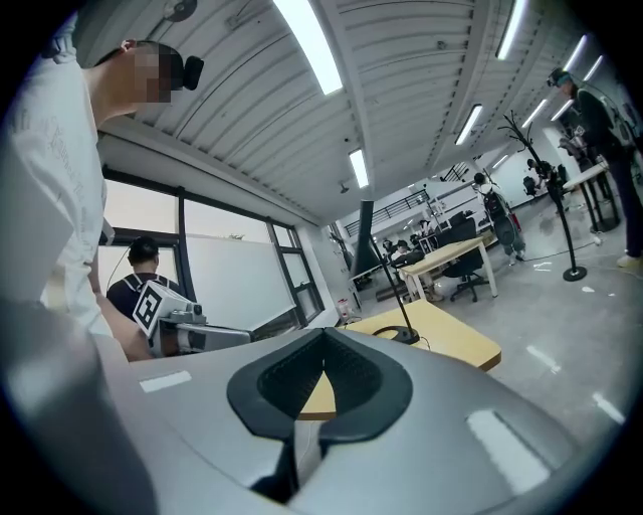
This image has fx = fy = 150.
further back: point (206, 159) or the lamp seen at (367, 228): point (206, 159)
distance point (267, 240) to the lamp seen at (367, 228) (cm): 260
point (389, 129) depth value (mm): 2073
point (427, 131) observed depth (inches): 88
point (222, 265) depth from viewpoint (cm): 172
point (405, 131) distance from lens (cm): 218
